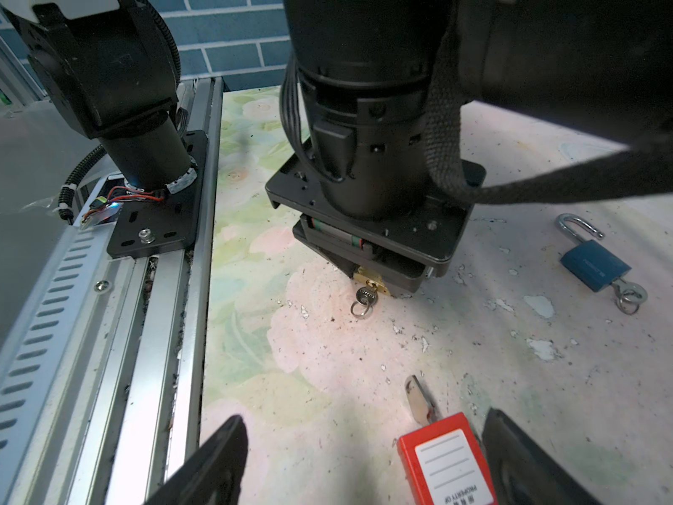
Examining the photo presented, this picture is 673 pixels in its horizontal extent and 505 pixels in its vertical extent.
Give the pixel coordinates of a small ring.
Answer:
(361, 309)

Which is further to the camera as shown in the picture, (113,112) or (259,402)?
(113,112)

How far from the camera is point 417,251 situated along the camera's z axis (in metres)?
0.121

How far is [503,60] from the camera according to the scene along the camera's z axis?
6.3 centimetres

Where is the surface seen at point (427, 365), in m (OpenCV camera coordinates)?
(0.062, 0.072, 0.185)

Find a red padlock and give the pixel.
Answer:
[448, 463]

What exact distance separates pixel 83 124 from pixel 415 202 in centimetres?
26.3

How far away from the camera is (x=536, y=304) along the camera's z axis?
206mm

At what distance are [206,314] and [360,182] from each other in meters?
0.177

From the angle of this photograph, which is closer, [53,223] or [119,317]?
[119,317]

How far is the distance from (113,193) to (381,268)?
0.308m

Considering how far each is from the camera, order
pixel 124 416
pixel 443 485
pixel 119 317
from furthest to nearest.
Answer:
1. pixel 119 317
2. pixel 124 416
3. pixel 443 485

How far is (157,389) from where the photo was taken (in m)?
0.195

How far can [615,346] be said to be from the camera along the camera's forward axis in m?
0.179

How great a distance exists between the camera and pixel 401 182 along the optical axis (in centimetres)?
11.8

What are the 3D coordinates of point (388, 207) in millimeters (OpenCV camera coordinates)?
(24, -19, 127)

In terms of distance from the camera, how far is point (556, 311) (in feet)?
0.657

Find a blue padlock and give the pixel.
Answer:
(595, 266)

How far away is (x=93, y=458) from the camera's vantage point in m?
0.172

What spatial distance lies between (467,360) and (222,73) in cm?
59.8
